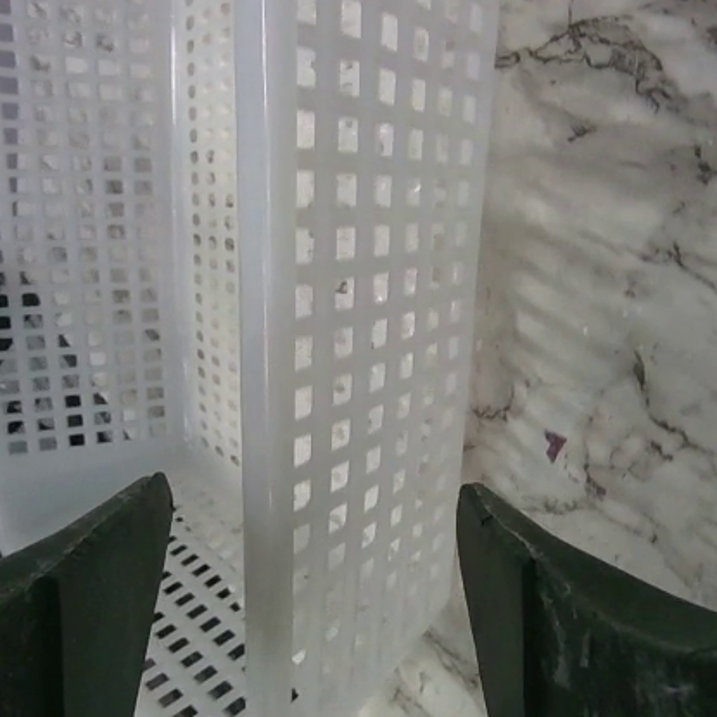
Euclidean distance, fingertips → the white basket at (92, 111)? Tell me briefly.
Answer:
About 24.6 centimeters straight-line.
